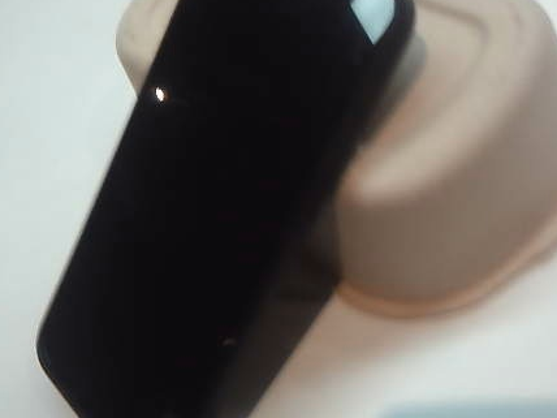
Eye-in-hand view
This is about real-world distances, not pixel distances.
direct distance the spot at (64, 207)–the spot at (281, 9)	15 cm.
direct distance the spot at (491, 347)–the spot at (410, 76)	8 cm.
direct distance the spot at (30, 70)–the spot at (60, 70)	2 cm.
the spot at (491, 347) depth from viewpoint	18 cm.
distance from camera to the spot at (30, 70)	32 cm.
depth margin the spot at (60, 70) over the spot at (64, 207)	5 cm.
camera-to-spot at (201, 267) distance	17 cm.
range to the spot at (410, 76)	17 cm.
